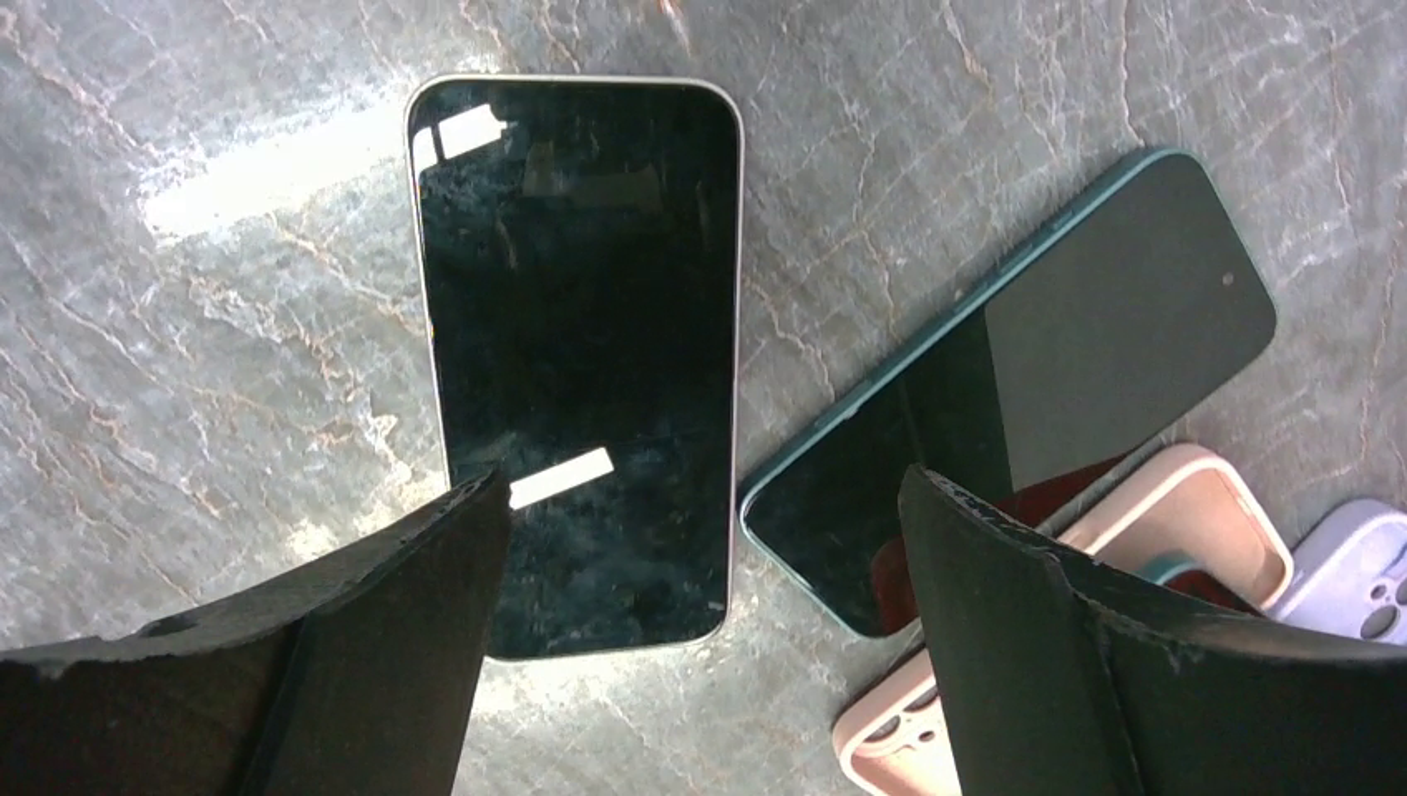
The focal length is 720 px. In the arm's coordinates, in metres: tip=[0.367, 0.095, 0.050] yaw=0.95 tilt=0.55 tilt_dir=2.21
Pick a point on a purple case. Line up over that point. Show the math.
Purple case: pixel (1346, 596)
Going straight down, the gripper lands at: (684, 431)
Offset right in the picture ~ 0.233 m
Offset up in the picture ~ -0.083 m
Picture right, in the arm's axes = (cos(yaw), sin(yaw)) = (cos(0.95), sin(0.95)) = (0.582, 0.813)
Picture up, in the arm's axes = (-sin(yaw), cos(yaw)) = (-0.813, 0.582)
Move = offset right * picture right + offset up * picture up = 0.233 * (0.582, 0.813) + (-0.083) * (-0.813, 0.582) = (0.203, 0.141) m
Target = tip + move = (0.367, 0.095) + (0.203, 0.141) = (0.570, 0.236) m
Distance to move = sqrt(0.203**2 + 0.141**2) = 0.247 m
Lined up to begin with (within 0.02 m)? 0.247 >= 0.02, so no
